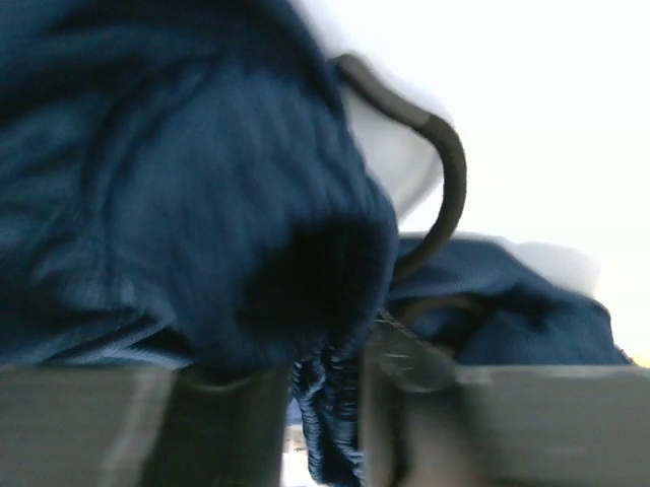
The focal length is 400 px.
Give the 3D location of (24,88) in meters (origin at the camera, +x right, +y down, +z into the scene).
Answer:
(-0.064, -0.033, 0.083)

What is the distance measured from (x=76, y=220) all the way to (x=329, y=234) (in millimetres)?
63

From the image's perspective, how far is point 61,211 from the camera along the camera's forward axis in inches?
3.84

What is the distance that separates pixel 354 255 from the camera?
0.332 feet

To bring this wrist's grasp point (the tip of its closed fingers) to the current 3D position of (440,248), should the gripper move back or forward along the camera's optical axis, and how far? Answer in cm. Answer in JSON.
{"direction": "back", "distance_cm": 2.1}

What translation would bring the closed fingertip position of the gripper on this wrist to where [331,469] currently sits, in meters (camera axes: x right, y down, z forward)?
(0.003, 0.070, 0.006)

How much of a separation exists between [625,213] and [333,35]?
0.429ft

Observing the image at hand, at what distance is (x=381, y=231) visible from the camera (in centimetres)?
10.0

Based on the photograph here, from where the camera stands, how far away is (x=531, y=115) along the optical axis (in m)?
0.108

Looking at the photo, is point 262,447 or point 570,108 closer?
point 262,447

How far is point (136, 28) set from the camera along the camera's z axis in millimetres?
80

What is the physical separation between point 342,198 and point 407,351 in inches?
1.49

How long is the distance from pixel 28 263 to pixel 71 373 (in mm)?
88

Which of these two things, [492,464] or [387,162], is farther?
[387,162]

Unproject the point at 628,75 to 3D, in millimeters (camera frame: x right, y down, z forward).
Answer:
(77, -44, 101)

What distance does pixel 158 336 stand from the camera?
0.119 metres

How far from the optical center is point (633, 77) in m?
0.101

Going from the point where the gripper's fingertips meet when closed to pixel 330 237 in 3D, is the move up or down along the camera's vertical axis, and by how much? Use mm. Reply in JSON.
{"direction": "up", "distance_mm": 20}

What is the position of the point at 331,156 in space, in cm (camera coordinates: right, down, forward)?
(0.1, -2.1, 9.5)

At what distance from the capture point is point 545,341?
14.3 cm

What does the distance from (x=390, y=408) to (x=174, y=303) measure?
5.9cm

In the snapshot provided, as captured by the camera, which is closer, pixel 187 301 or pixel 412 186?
pixel 187 301

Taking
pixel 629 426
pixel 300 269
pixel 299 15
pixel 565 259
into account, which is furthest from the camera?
pixel 565 259

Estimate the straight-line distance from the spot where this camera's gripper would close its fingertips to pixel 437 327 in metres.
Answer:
0.045

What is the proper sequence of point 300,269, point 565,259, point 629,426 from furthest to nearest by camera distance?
point 565,259 → point 300,269 → point 629,426

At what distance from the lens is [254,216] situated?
9.3 centimetres
